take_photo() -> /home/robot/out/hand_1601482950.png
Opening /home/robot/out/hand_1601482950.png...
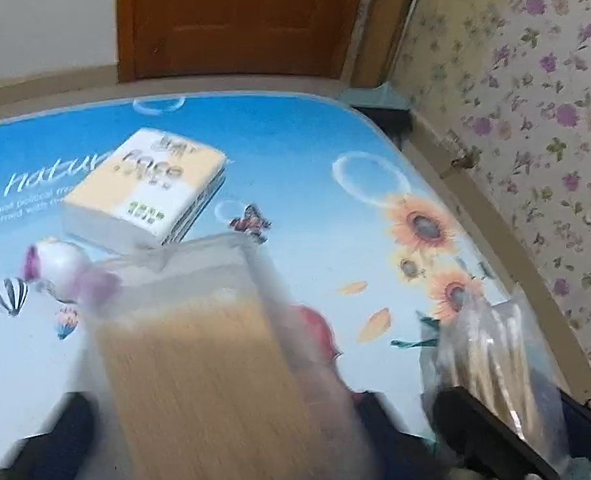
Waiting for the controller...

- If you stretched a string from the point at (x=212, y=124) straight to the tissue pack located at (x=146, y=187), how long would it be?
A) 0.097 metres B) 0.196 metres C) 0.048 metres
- A
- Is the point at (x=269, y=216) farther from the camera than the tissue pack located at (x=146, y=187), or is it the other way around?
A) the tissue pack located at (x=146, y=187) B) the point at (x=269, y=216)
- B
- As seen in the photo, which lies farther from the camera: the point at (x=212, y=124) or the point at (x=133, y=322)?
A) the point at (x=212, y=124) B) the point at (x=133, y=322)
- A
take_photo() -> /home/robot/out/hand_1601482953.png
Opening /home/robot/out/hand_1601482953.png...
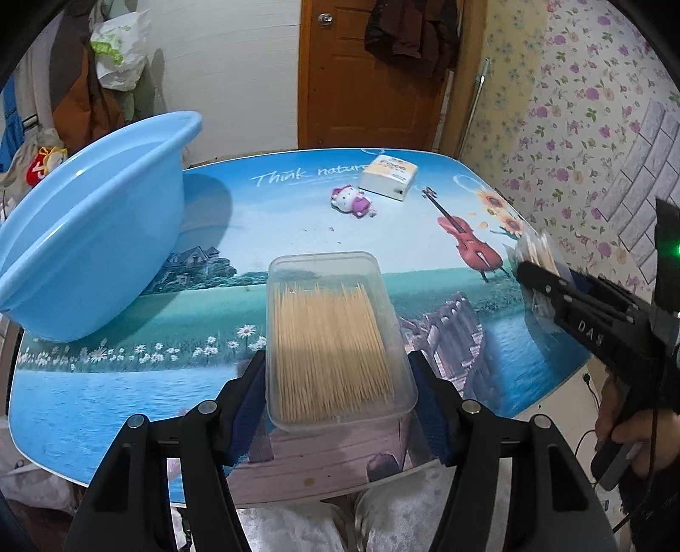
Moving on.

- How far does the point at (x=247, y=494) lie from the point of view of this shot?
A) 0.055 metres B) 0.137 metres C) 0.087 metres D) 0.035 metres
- C
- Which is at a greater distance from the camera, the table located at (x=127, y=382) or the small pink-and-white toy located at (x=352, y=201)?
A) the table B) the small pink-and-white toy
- B
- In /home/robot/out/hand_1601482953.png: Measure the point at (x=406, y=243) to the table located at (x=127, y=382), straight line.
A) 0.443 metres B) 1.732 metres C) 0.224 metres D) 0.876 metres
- C
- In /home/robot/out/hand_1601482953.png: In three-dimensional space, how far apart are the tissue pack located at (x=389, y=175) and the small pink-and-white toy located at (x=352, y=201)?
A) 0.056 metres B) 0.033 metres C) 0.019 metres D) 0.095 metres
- A
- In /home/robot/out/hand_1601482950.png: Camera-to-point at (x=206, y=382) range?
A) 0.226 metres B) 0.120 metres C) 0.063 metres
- B
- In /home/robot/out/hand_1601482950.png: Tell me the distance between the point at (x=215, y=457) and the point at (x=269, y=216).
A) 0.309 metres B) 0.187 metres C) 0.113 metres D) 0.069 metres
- C
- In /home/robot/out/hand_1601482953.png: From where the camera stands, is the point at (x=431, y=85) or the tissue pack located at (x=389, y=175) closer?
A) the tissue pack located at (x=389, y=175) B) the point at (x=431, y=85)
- A
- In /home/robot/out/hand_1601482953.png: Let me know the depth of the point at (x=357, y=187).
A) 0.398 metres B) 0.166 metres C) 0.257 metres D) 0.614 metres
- C
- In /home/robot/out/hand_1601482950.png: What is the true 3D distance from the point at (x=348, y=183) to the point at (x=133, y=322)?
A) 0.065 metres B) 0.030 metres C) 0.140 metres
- C
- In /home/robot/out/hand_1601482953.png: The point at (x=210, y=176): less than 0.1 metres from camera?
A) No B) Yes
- A
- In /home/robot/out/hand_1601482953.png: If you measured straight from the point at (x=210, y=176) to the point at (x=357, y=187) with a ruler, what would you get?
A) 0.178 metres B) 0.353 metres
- A
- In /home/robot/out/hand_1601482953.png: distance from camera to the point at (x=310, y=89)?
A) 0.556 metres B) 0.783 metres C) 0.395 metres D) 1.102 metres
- D
